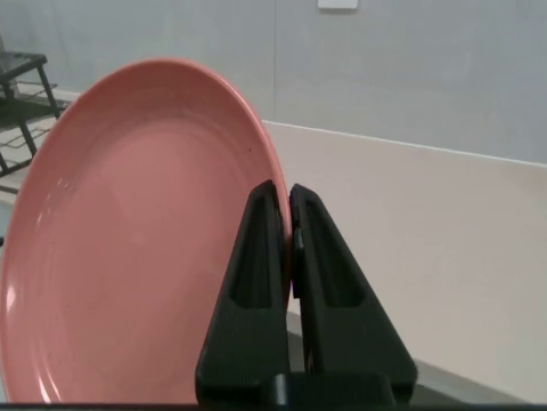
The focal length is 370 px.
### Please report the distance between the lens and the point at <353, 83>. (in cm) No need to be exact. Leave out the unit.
83

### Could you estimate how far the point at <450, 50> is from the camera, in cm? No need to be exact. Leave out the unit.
71

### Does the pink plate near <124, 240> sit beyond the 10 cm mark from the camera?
Yes

